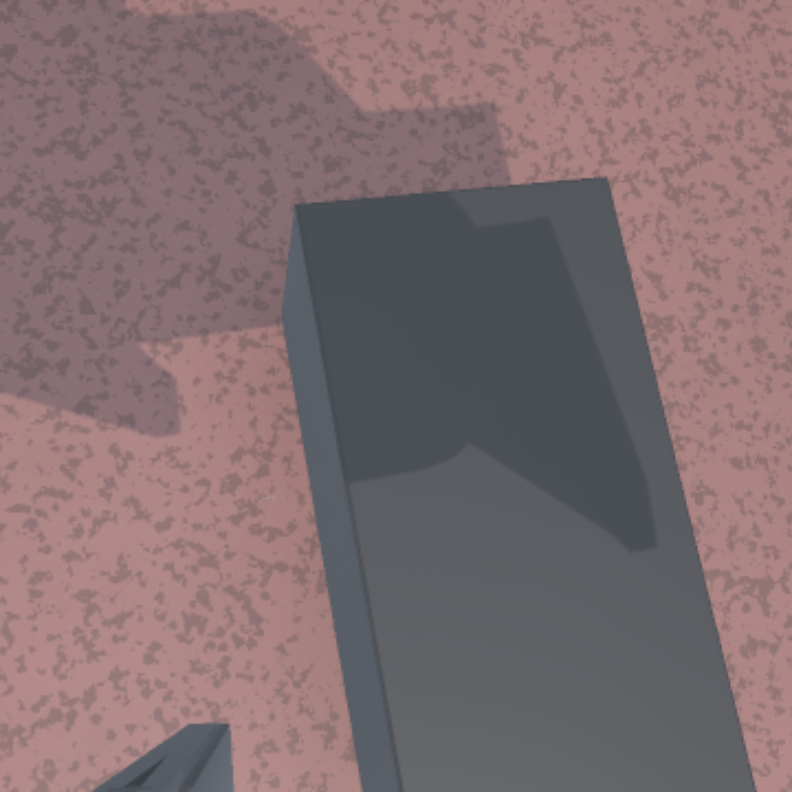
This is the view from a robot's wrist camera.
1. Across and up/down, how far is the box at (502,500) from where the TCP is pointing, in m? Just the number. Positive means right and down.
-0.002, -0.024
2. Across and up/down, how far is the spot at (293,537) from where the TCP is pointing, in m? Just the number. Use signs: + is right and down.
-0.054, -0.002
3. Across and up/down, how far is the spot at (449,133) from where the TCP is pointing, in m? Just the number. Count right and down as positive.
-0.017, -0.107
